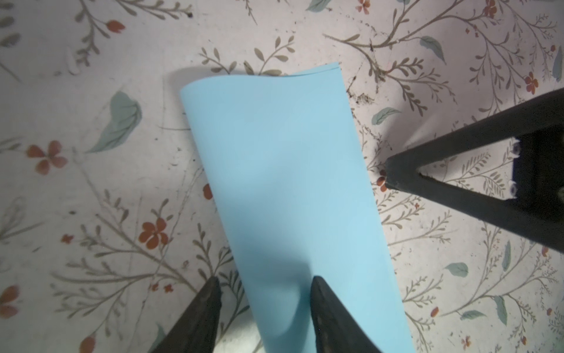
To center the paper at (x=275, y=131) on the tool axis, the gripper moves 6mm right and 60mm up.
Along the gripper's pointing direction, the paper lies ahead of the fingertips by 41mm.
